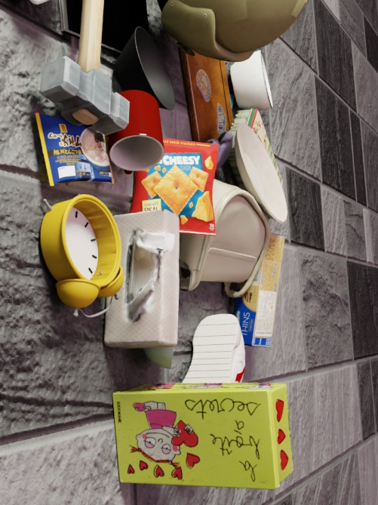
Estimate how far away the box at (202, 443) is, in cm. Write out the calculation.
Opposite edges: (115, 436), (291, 436)
True span: about 22.6 cm
Apparent span = 291 - 115 = 176 px
Focal length: about 690 px
Distance from the camera = focal length * true span / apparent span = 690 * 22.6 / 176 = 88.6 cm
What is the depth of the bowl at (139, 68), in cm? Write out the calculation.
Opposite edges: (137, 27), (171, 109)
True span: about 12.9 cm
Apparent span = sqrt((171 - 137)^2 + (109 - 27)^2) = 89 px
Distance from the camera = focal length * true span / apparent span = 690 * 12.9 / 89 = 100.0 cm
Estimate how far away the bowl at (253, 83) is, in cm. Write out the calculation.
Opposite edges: (254, 51), (267, 109)
True span: about 11.7 cm
Apparent span = sqrt((267 - 254)^2 + (109 - 51)^2) = 59 px
Distance from the camera = focal length * true span / apparent span = 690 * 11.7 / 59 = 136.8 cm
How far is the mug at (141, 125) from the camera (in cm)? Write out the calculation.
Opposite edges: (136, 89), (136, 171)
True span: about 11.3 cm
Apparent span = 171 - 89 = 82 px
Distance from the camera = focal length * true span / apparent span = 690 * 11.3 / 82 = 95.1 cm
